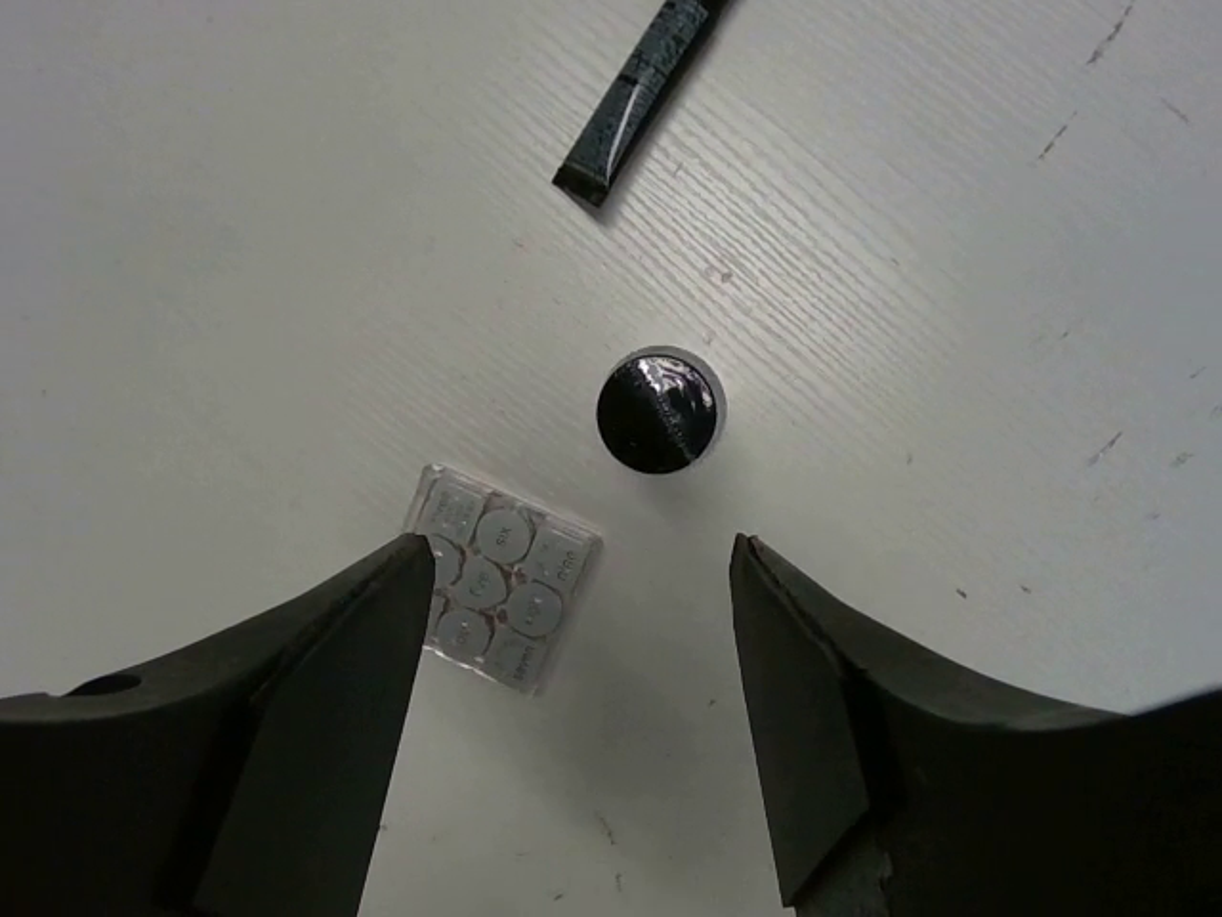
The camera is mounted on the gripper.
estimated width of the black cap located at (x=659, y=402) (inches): 1.2
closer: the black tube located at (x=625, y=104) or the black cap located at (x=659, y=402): black cap
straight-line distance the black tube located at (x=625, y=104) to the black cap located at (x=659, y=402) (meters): 0.121
